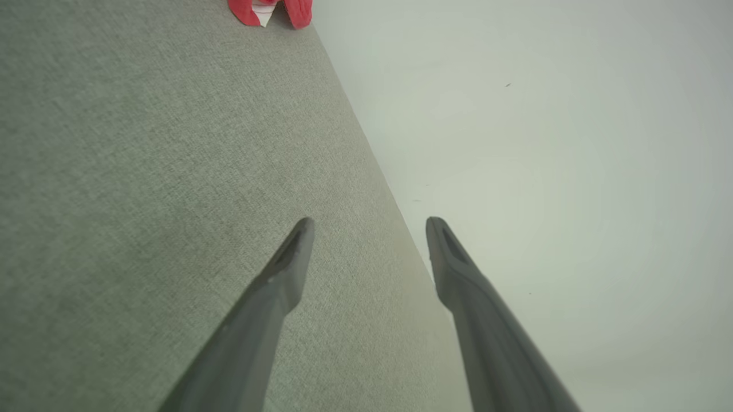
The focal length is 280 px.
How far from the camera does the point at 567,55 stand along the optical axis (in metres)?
0.47

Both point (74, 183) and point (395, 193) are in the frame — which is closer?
point (74, 183)

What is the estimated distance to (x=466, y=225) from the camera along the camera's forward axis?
2.248ft

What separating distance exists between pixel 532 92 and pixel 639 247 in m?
0.49

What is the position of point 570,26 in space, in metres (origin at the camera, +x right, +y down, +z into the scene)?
(0.346, -0.333, 0.452)

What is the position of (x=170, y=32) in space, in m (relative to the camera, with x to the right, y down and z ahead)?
(-0.112, -0.106, 0.148)

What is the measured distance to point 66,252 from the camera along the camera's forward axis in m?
0.10

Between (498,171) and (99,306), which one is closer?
(99,306)

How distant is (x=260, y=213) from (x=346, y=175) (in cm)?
13.4

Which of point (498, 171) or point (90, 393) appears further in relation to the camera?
point (498, 171)

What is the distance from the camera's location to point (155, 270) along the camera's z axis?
121mm

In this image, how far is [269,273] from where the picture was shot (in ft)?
0.26

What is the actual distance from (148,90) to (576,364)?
49.83 inches

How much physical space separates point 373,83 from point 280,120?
1.270 ft

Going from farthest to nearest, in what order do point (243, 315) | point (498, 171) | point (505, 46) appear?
point (498, 171), point (505, 46), point (243, 315)

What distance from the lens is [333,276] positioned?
0.23 m

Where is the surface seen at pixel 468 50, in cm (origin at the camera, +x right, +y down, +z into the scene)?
(18.1, -31.1, 49.4)

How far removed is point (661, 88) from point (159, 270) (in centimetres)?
76.7

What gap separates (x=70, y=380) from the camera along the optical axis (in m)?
0.09

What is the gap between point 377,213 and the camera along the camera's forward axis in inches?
13.69

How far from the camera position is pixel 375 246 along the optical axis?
0.31 metres

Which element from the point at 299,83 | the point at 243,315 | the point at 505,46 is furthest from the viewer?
the point at 505,46

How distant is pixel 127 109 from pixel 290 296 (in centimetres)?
12.2
